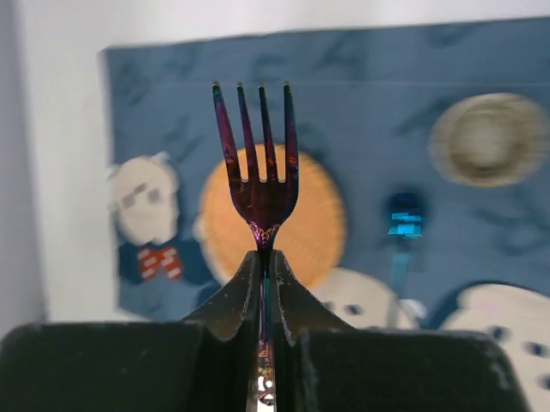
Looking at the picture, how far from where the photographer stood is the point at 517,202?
287 millimetres

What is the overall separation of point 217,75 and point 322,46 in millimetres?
132

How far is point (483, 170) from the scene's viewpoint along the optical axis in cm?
29.2

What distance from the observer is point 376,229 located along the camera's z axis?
1.136 ft

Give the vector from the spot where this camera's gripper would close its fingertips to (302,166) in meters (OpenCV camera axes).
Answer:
(0.032, -0.065, 0.206)

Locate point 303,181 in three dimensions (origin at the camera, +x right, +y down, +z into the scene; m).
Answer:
(0.031, -0.029, 0.361)

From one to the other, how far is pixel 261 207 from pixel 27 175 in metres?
0.680

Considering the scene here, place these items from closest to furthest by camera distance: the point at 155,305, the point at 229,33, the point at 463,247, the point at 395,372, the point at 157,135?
1. the point at 395,372
2. the point at 463,247
3. the point at 229,33
4. the point at 157,135
5. the point at 155,305

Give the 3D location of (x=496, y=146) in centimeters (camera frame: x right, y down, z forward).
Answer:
(18.9, -5.4, 28.5)

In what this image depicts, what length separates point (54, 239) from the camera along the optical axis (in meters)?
0.625

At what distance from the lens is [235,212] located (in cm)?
41.4

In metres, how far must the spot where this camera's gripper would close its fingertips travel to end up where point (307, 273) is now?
0.237

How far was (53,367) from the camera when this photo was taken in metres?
0.031

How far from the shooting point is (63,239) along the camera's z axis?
2.003 ft

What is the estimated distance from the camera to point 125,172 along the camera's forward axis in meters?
0.499

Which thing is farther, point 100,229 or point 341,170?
point 100,229

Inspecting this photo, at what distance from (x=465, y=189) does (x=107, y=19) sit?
50.3cm

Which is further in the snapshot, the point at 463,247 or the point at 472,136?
the point at 463,247

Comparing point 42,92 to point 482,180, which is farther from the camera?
point 42,92

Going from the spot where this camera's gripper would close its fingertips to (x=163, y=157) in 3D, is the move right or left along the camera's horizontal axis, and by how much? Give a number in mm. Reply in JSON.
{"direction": "left", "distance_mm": 149}

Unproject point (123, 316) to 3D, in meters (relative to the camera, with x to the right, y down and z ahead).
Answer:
(-0.256, 0.182, 0.565)

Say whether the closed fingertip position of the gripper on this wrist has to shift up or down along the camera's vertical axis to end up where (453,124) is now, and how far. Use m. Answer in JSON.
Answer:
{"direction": "up", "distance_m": 0.091}

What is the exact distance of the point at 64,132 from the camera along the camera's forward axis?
1.815 ft

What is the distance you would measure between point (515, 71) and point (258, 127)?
0.802ft

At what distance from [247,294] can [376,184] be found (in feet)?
0.897

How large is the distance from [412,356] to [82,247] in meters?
0.660

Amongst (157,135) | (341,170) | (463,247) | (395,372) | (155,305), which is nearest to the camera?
(395,372)
